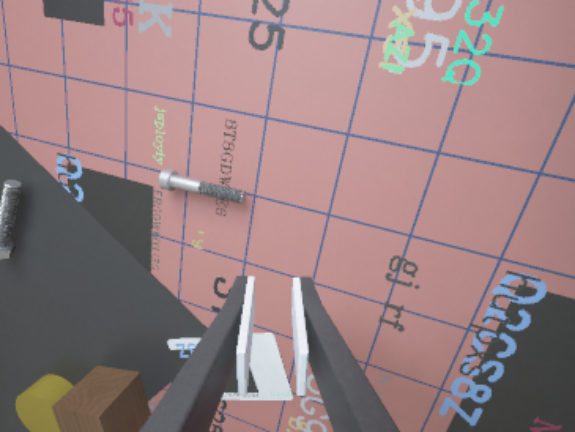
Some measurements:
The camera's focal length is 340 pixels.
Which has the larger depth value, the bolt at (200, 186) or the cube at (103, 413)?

the cube

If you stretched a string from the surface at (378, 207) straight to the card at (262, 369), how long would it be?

about 13.8 centimeters

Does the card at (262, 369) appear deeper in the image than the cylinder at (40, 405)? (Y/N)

N

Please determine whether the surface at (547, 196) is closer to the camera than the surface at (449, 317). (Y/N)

Y

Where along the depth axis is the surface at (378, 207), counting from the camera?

about 18.0 centimeters

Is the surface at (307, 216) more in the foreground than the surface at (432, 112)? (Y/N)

N

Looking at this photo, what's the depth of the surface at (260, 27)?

about 16.9 centimeters

